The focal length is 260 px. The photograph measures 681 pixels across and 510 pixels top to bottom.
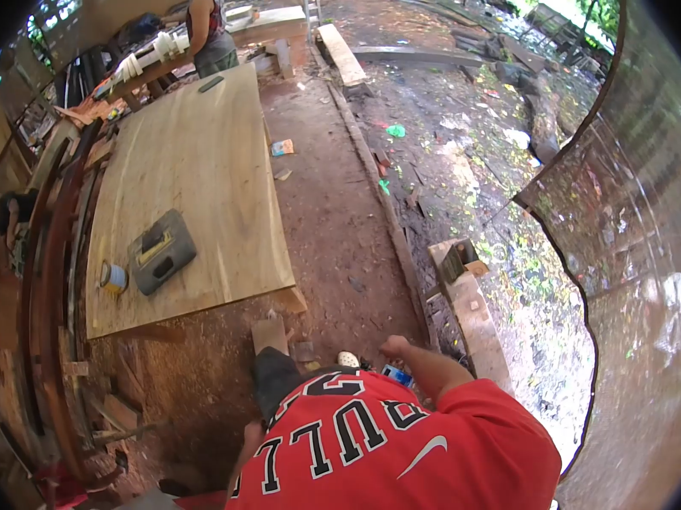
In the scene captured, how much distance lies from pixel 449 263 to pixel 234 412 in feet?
4.82

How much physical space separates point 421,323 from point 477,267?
21.19 inches

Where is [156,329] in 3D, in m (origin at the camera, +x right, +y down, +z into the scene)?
(-1.184, 0.463, 1.329)

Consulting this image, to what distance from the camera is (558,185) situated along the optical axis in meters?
1.90

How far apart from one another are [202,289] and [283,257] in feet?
0.98

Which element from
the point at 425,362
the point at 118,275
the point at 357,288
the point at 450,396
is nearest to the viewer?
the point at 450,396

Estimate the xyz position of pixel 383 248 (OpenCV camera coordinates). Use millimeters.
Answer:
(268, -42, 1616)

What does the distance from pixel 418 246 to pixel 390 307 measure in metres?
0.55

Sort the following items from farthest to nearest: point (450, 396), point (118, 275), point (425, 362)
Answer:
point (118, 275) > point (425, 362) > point (450, 396)

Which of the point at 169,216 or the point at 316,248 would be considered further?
the point at 316,248

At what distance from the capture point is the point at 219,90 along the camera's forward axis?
112.5cm

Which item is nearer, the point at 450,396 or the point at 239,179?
the point at 450,396

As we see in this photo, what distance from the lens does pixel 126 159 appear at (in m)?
0.96

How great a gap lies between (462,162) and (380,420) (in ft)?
7.29

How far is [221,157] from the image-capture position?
3.074 feet

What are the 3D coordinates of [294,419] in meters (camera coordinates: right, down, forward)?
(-0.064, 0.231, 0.312)

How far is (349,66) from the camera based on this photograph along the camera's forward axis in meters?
1.84

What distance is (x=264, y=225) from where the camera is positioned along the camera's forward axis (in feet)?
2.80

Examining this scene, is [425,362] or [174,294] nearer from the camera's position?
[425,362]

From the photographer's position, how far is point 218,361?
135.9 centimetres

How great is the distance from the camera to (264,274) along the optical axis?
2.636 ft

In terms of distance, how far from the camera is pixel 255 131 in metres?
0.98

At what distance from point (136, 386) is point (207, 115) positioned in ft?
5.65
